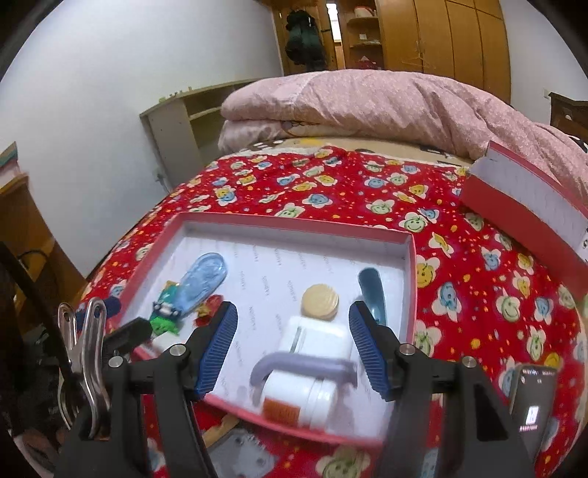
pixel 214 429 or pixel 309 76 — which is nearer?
pixel 214 429

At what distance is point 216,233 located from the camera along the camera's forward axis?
0.275 meters

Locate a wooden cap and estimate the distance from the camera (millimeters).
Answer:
(320, 299), 184 millimeters

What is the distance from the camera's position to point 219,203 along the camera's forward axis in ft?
1.183

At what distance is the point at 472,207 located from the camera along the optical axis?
9.79 inches

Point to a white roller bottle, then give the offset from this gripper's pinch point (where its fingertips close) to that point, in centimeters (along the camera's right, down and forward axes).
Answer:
(305, 389), offset (0.6, 4.9, -1.2)

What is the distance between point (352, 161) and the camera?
0.403 meters

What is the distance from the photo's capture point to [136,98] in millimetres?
948

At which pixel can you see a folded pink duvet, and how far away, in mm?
[367, 99], 527 mm

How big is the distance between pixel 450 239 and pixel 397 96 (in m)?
0.506

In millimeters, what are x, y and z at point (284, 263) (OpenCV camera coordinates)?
(-10, 16, 232)

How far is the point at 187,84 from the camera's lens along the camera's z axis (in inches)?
50.52

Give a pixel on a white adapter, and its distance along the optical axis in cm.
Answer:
[312,338], 15.4 cm

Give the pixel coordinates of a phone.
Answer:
(532, 400)

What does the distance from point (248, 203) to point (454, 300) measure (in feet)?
1.000

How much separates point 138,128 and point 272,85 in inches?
40.51

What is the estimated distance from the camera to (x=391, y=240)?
0.198 m

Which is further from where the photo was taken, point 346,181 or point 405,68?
point 405,68

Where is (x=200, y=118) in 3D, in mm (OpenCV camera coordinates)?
(-659, -906, 1311)

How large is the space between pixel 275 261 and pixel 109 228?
1.370 m

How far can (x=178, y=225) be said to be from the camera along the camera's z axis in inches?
10.94

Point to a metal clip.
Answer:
(88,331)

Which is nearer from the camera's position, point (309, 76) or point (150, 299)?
point (150, 299)
